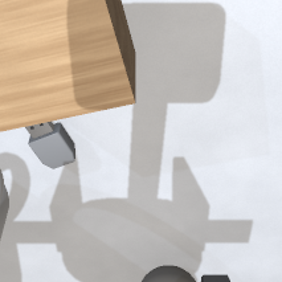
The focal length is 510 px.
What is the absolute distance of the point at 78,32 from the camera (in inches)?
7.38

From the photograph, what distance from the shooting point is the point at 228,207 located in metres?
0.30

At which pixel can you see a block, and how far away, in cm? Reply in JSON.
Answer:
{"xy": [35, 28], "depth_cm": 18.6}

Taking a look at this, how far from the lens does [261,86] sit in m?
0.25

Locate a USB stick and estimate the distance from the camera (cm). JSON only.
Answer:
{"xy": [52, 145], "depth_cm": 25.8}

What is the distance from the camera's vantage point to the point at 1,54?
19.3 centimetres

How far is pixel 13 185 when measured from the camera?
11.36 inches

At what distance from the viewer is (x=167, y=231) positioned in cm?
31.2

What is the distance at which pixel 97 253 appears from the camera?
1.067 feet
